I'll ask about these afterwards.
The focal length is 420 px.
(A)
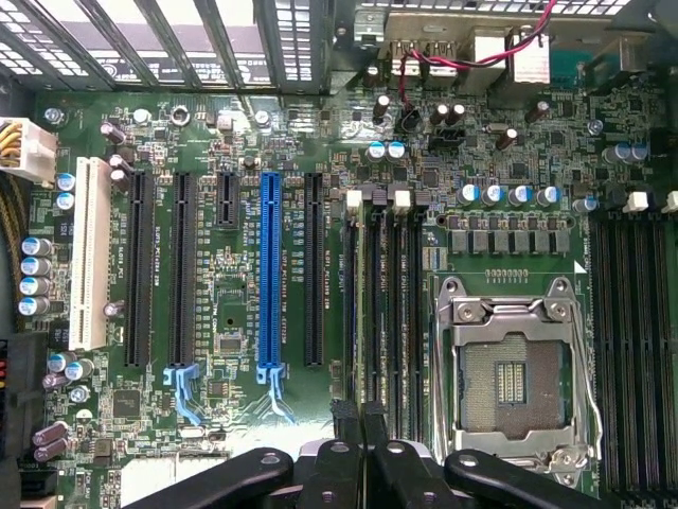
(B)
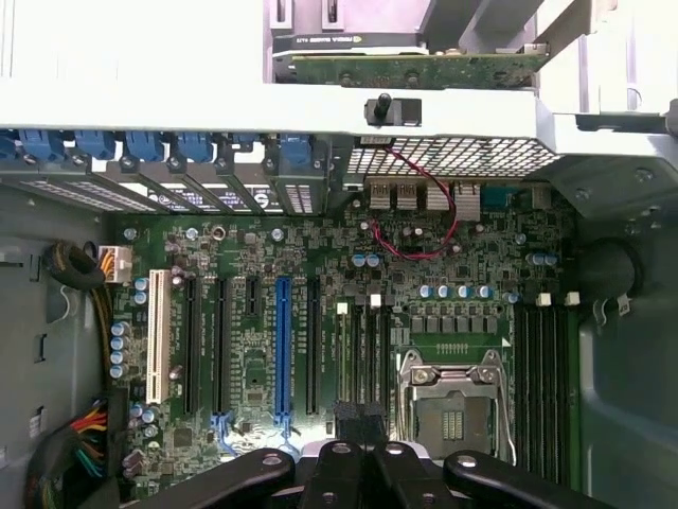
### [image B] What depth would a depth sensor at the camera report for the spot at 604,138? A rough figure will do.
0.16 m.

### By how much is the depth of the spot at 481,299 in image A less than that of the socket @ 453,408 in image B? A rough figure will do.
0.08 m.

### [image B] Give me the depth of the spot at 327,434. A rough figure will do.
0.28 m.

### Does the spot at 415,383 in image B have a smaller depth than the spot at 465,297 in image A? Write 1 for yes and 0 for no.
0

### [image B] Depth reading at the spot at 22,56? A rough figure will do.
0.30 m.

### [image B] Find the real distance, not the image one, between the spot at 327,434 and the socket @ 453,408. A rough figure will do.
0.09 m.

